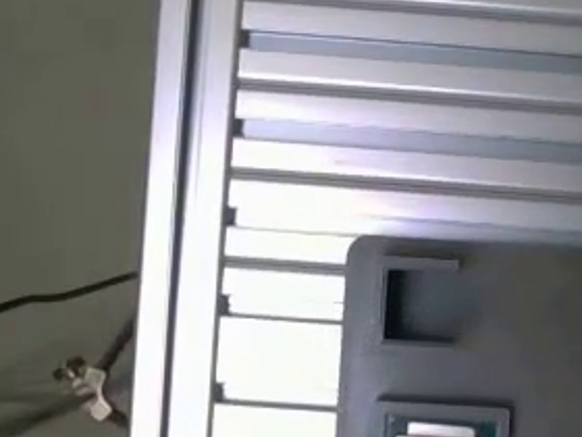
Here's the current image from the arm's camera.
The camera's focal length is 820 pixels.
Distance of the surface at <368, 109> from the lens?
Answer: From the viewpoint of this photo, the surface at <368, 109> is 37.4cm away.
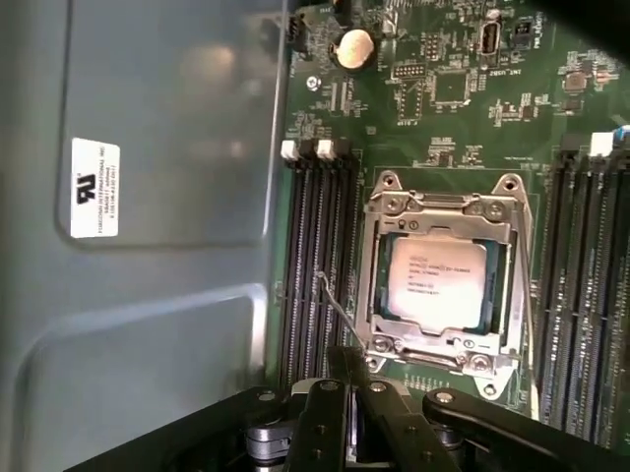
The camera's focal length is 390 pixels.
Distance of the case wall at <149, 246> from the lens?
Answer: From the viewpoint of this photo, the case wall at <149, 246> is 14.2cm away.
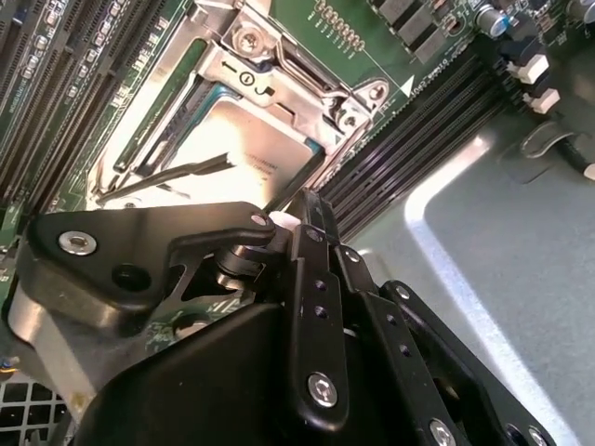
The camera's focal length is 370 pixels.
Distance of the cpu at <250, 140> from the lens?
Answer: From the viewpoint of this photo, the cpu at <250, 140> is 12.1cm away.
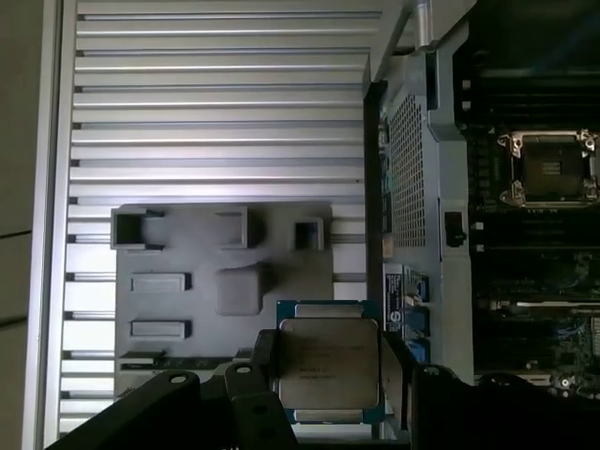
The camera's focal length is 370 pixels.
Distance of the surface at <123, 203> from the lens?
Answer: From the viewpoint of this photo, the surface at <123, 203> is 38.5cm away.
